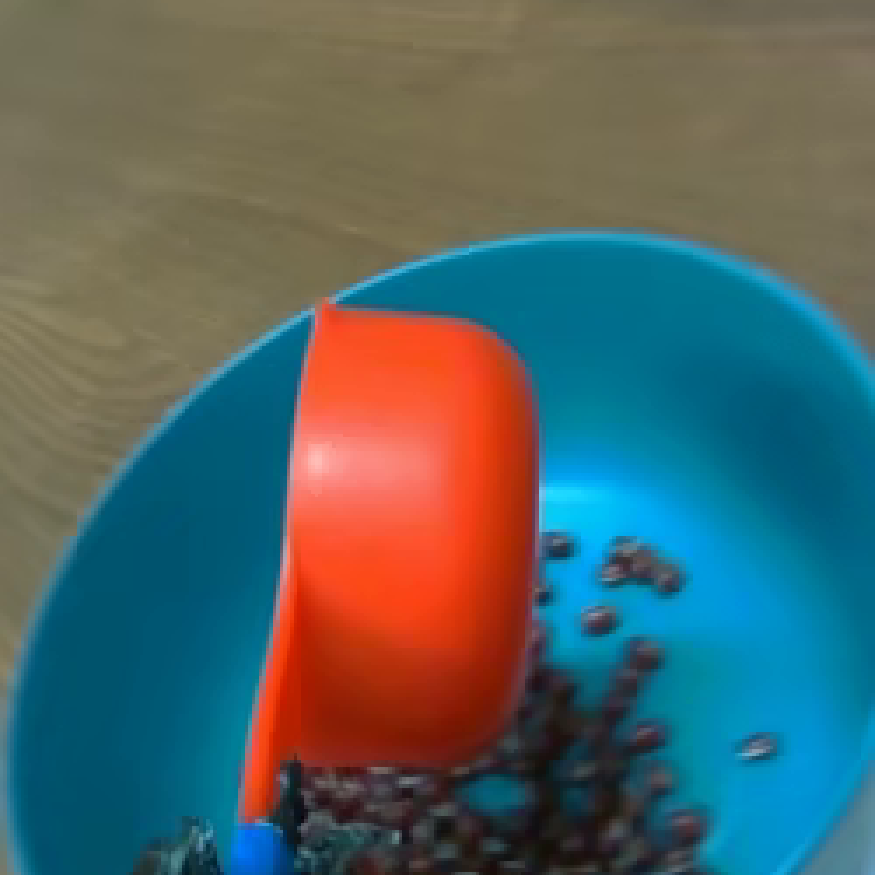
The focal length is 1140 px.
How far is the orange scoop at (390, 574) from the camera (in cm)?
13.3
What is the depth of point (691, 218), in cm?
38.1
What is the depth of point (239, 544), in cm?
27.1
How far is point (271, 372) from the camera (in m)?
0.261
